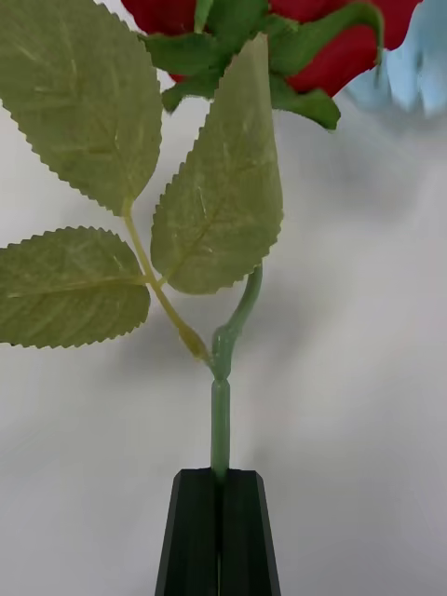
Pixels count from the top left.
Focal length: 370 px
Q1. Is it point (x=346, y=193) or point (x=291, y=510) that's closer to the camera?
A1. point (x=291, y=510)

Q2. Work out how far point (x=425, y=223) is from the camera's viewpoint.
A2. ~19 cm

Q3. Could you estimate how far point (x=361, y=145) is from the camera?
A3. ~20 cm

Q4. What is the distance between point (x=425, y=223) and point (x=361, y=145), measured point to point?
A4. ~5 cm

